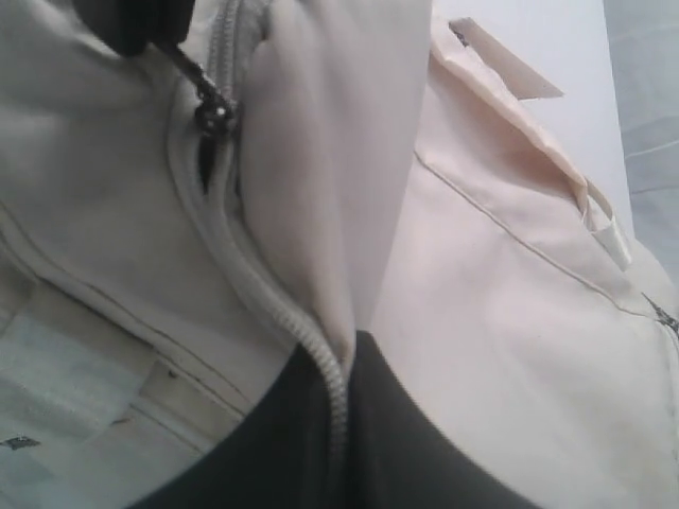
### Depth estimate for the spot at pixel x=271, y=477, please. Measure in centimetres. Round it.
About 6 cm

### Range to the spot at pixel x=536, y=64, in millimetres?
About 533 mm

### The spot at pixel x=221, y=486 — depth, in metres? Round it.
About 0.06 m

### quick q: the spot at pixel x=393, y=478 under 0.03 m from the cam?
Nope

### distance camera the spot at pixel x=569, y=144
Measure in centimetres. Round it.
About 54 cm

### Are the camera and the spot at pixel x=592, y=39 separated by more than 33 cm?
Yep

